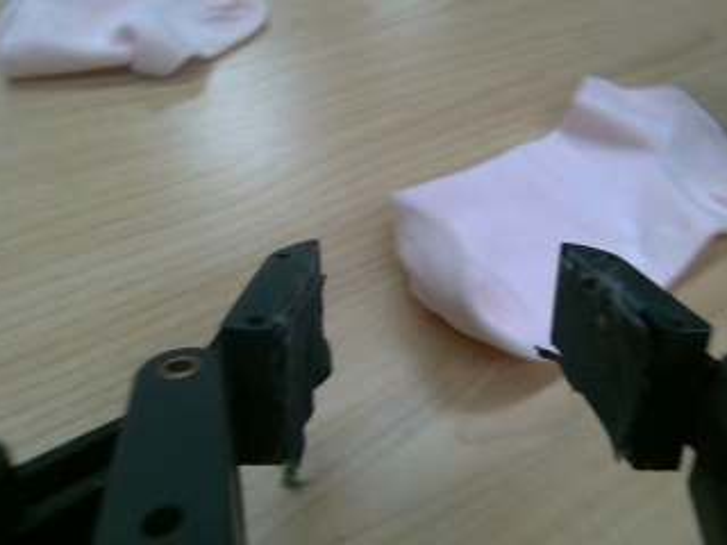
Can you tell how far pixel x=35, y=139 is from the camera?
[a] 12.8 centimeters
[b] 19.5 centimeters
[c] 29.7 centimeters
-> [b]
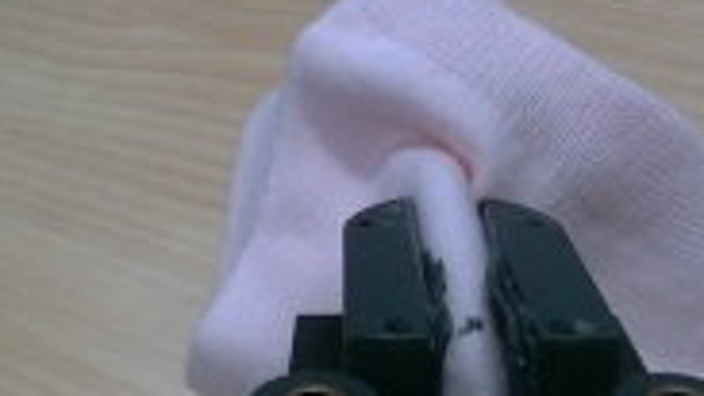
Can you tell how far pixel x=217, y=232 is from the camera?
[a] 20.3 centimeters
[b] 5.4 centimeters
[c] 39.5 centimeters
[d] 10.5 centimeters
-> [a]
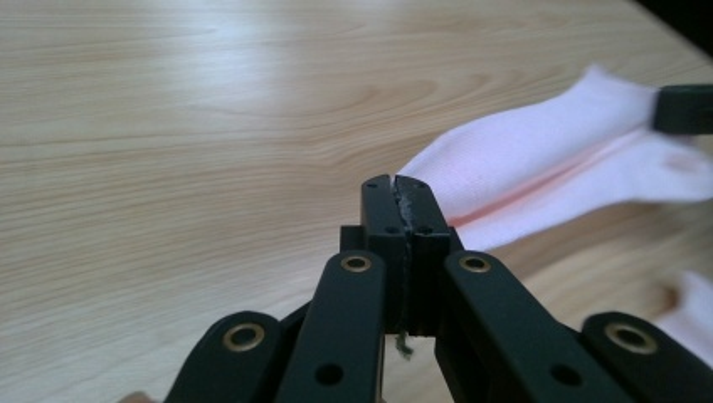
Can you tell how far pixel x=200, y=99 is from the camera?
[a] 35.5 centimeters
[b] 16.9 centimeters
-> [b]
